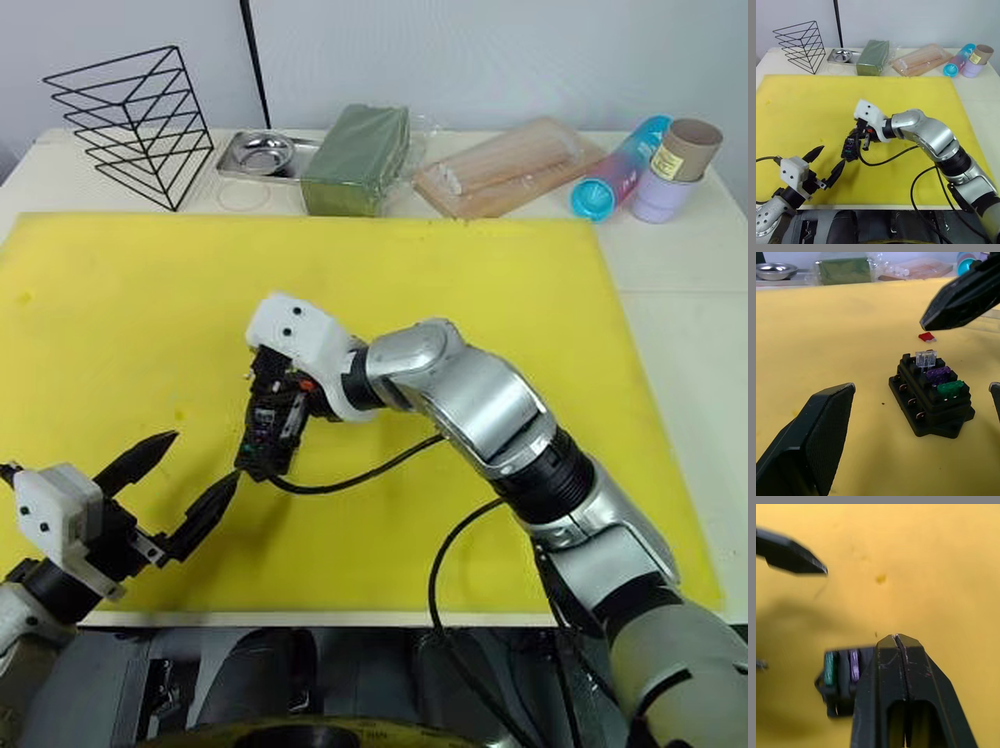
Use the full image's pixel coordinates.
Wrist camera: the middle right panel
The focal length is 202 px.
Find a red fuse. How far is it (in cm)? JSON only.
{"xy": [926, 337], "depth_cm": 26.4}
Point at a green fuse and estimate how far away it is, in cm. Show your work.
Location: (951, 387)
Opposite edges: (938, 392), (962, 387)
Span in pixels = sqrt((962 - 938)^2 + (392 - 387)^2) = 25 px
Actual span ≈ 1.8 cm
Depth = focal length * actual span / span in pixels = 202 * 1.8 / 25 = 14.5 cm
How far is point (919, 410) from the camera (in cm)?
15.4
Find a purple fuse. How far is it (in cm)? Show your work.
Location: (938, 374)
Opposite edges: (926, 378), (950, 373)
Span in pixels = sqrt((950 - 926)^2 + (378 - 373)^2) = 25 px
Actual span ≈ 1.9 cm
Depth = focal length * actual span / span in pixels = 202 * 1.9 / 25 = 15.4 cm
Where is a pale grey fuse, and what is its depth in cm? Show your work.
Location: (926, 359)
Opposite edges: (916, 359), (936, 358)
Span in pixels = sqrt((936 - 916)^2 + (359 - 358)^2) = 20 px
Actual span ≈ 1.7 cm
Depth = focal length * actual span / span in pixels = 202 * 1.7 / 20 = 17.2 cm
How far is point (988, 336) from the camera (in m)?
0.283
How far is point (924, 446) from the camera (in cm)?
14.1
